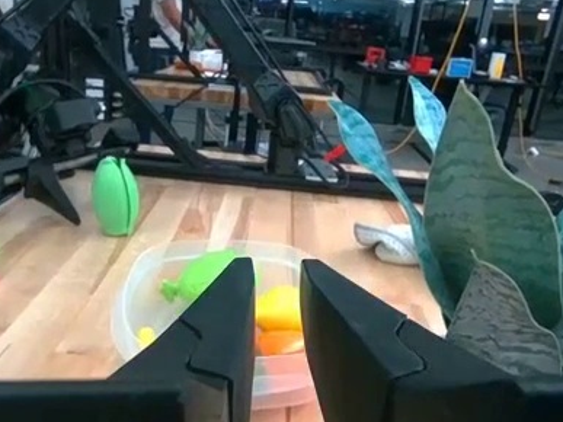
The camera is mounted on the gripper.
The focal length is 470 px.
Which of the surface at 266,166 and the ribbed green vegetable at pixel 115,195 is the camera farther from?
The surface at 266,166.
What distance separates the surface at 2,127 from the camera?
54.5 cm.
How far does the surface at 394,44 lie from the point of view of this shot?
383.7 cm.
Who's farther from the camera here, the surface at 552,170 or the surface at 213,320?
The surface at 552,170.
